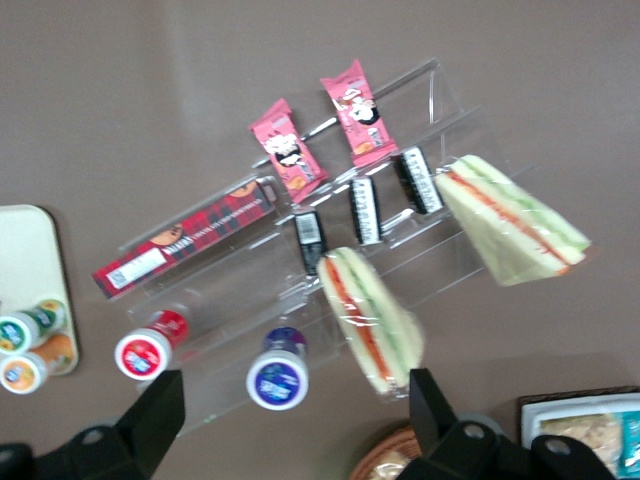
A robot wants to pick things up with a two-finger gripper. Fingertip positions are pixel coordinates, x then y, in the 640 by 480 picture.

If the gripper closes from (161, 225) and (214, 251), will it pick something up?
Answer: Yes

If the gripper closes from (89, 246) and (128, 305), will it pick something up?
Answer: No

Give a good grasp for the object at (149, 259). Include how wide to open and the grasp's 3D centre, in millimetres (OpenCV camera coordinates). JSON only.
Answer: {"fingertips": [[176, 216], [202, 258]], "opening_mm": 62, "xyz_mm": [-171, -3, 488]}

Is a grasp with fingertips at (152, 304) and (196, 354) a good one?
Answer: No

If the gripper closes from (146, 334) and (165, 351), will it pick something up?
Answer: No

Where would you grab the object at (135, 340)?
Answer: [[128, 322], [177, 368]]

